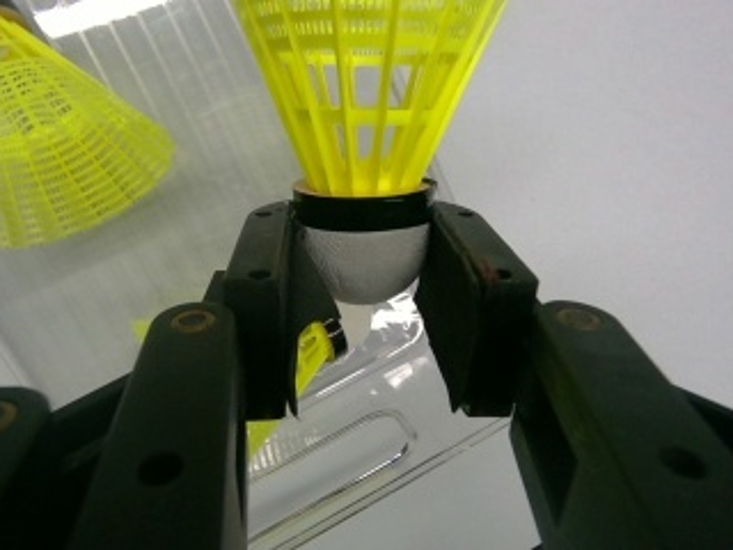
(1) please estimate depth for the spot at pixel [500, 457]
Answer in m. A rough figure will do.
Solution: 0.24 m
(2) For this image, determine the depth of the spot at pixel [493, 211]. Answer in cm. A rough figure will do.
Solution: 22 cm
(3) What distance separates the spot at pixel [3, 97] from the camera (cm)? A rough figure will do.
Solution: 12 cm
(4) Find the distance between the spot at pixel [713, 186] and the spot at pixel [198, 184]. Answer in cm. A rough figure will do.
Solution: 24 cm
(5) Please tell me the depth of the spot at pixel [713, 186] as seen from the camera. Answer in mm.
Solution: 251 mm
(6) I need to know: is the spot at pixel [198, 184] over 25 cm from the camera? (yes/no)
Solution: no
